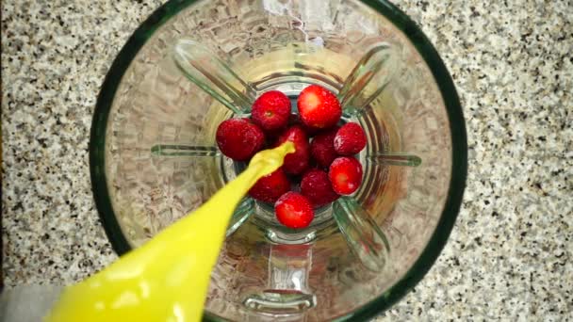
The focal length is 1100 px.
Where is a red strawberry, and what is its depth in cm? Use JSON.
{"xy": [239, 138], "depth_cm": 69.3}
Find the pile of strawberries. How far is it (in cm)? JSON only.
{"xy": [308, 158], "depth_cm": 71.6}
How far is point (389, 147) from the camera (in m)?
0.69
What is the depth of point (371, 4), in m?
0.65
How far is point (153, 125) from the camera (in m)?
0.68
